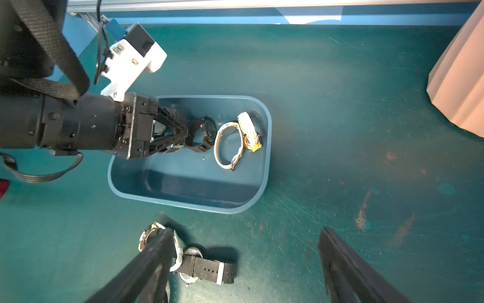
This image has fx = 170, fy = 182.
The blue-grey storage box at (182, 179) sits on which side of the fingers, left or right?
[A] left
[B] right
[A]
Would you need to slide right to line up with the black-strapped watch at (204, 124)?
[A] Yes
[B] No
[B]
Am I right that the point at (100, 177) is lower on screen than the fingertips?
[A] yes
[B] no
[B]
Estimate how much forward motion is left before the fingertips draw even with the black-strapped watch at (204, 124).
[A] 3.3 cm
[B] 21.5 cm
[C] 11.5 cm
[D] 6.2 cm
[B]
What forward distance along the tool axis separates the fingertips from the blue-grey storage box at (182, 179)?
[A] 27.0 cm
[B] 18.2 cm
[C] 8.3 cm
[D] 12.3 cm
[B]
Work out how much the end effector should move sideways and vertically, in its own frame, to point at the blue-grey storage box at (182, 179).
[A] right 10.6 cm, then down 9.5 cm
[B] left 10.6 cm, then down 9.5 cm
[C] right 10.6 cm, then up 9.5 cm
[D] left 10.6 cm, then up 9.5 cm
[B]
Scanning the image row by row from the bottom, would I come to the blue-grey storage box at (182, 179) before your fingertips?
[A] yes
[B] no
[B]
